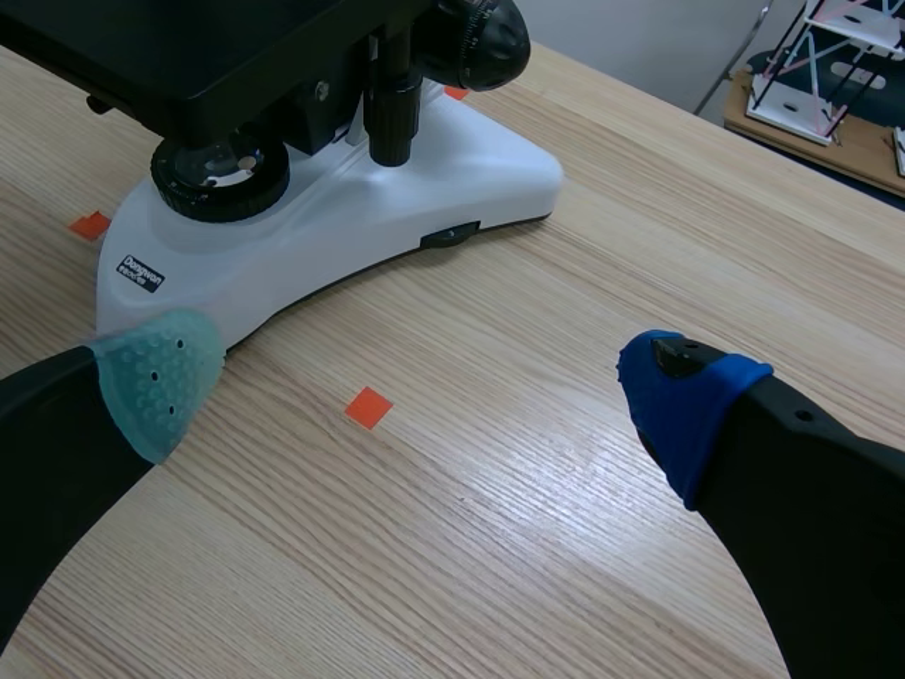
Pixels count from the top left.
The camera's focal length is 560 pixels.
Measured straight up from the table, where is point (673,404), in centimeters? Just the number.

19.9

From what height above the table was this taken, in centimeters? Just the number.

28.6

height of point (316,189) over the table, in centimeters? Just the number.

7.3

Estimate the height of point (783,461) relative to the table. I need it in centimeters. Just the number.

21.7

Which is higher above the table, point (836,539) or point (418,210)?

point (836,539)

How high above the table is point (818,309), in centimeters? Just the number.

0.0

